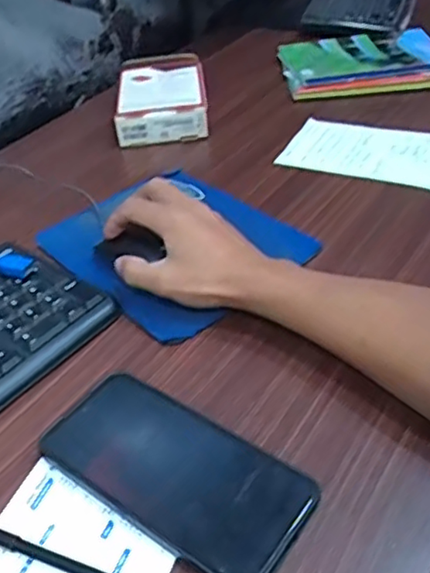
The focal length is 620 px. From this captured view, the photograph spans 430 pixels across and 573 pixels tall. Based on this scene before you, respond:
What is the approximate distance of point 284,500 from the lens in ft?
1.136

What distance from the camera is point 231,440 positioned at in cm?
37.7

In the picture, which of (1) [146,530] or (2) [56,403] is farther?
(2) [56,403]

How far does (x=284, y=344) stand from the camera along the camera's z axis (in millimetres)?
447

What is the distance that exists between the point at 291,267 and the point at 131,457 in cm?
17.8

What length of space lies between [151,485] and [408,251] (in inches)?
15.32

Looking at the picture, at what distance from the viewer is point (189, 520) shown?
13.29 inches

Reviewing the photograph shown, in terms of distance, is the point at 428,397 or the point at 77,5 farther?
the point at 77,5

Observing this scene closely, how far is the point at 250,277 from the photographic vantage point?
43.9cm

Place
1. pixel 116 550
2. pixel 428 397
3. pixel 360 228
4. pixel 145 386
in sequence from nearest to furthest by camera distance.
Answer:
pixel 116 550, pixel 428 397, pixel 145 386, pixel 360 228

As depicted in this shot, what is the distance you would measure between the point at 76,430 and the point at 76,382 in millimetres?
56

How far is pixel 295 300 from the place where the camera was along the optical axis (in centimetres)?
42.0

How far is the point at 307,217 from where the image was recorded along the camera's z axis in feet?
2.208

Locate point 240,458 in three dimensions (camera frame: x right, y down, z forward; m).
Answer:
(0.015, 0.102, 0.366)

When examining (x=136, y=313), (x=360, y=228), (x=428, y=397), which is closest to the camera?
(x=428, y=397)

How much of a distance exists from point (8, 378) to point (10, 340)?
33mm

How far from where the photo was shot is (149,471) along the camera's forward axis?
14.27 inches

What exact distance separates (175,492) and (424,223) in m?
0.382

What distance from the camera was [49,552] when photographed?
0.327 metres

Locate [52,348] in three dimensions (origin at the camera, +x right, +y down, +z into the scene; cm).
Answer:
(-11.9, 4.6, 44.7)

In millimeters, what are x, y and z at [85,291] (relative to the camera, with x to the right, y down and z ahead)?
(-103, 4, 484)

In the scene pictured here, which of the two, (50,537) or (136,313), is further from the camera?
(136,313)

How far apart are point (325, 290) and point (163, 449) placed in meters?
0.149
